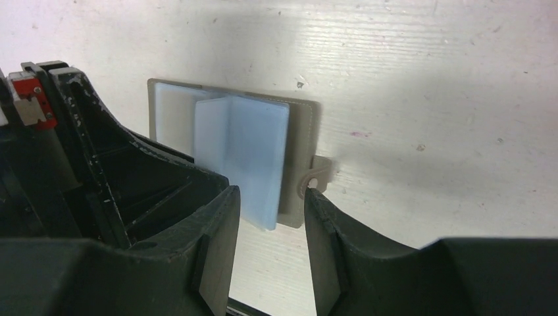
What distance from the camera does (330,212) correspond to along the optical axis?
105 millimetres

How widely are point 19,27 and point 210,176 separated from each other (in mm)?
312

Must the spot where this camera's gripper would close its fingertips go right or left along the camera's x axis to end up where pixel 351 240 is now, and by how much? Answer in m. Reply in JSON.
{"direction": "right", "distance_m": 0.023}

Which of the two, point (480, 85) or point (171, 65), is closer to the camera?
point (480, 85)

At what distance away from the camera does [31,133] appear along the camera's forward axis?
10.4 cm

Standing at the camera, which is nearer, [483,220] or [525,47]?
[525,47]

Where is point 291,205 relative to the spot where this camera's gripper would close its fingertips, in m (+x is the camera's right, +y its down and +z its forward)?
(0.015, 0.020, 0.079)

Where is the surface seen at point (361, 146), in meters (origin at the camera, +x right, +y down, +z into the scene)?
(0.061, -0.008, 0.205)

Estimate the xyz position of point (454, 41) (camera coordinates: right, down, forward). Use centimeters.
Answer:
(10.6, -6.9, 16.8)

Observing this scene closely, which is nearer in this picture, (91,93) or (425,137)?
(91,93)

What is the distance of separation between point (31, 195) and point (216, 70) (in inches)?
6.25

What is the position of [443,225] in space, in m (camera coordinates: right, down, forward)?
(0.116, 0.047, 0.198)

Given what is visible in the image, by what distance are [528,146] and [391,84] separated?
8.7 centimetres

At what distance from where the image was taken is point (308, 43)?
0.201 meters

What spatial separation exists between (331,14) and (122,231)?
0.181m

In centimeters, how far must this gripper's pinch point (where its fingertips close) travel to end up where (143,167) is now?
6.9

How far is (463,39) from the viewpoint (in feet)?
0.546

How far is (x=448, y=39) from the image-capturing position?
0.169 m

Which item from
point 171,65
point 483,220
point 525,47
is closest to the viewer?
point 525,47

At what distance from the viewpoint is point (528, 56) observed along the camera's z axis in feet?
0.517

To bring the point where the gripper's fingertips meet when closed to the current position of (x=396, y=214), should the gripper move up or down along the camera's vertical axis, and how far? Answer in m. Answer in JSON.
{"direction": "down", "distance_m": 0.023}

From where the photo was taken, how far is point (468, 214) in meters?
0.190

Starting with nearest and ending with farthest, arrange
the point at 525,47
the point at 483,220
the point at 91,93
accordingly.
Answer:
the point at 91,93 < the point at 525,47 < the point at 483,220

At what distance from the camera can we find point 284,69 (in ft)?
0.696

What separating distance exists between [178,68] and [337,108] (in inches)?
5.61

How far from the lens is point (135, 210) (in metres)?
0.154

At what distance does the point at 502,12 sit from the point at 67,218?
0.241 m
